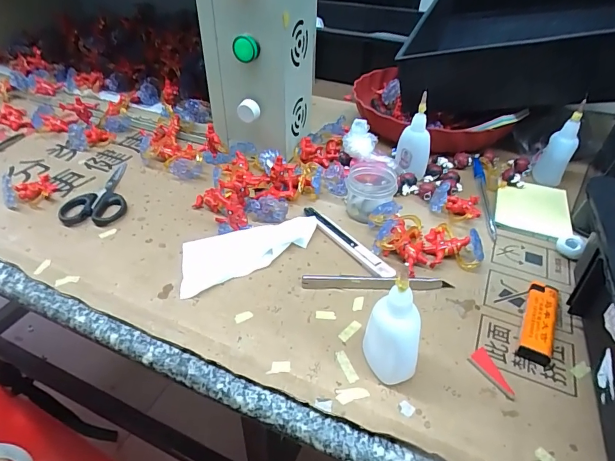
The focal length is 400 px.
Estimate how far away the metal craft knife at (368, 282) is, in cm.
36.0
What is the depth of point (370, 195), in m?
0.414
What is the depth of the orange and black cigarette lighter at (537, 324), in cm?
33.0
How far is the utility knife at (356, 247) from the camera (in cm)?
40.0
